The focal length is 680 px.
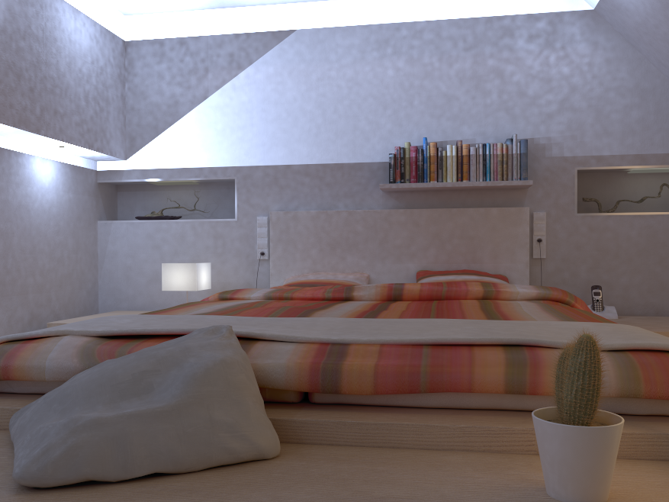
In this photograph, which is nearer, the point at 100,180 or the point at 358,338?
the point at 358,338

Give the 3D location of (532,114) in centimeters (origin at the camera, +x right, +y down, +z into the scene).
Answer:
(124, -86, 429)

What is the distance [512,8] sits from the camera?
431cm

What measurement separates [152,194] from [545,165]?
2.77 meters

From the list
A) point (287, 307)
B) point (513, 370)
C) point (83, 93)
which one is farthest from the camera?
point (83, 93)

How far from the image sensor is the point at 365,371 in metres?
1.49

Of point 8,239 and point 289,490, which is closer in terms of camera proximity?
point 289,490

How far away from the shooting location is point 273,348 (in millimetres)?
1617

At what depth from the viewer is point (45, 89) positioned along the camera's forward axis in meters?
3.77

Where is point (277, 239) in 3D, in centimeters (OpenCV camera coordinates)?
(-38, -7, 444)

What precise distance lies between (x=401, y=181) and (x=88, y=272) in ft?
7.31

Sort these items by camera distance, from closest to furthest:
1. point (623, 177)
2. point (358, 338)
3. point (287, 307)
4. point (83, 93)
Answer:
point (358, 338) → point (287, 307) → point (83, 93) → point (623, 177)

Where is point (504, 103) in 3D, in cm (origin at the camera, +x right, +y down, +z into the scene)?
(107, -93, 432)

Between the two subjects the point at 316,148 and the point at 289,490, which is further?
the point at 316,148

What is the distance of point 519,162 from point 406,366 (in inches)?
114

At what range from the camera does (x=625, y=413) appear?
146cm

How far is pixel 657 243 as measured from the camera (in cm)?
417

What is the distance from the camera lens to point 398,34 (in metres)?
4.43

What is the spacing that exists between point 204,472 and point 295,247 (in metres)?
3.21

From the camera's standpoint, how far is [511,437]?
4.46 ft

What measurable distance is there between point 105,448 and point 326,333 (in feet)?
2.20

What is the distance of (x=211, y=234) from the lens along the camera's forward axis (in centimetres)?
462

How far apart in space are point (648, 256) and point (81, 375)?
146 inches
